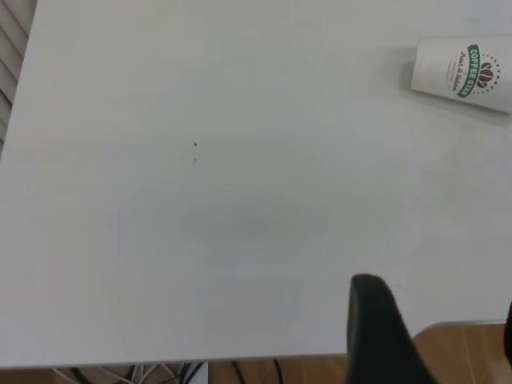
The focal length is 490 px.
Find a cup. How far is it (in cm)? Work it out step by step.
Pixel: (463, 73)
Edges: (461, 39), (461, 101)
Apparent size = 101 − 39 = 62 px
Actual size ≈ 6.5 cm
Distance from the camera = focal length × actual size / apparent size = 490 × 6.5 / 62 = 51.4 cm
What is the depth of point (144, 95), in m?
0.59
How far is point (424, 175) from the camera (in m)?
0.53
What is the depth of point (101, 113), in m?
0.58
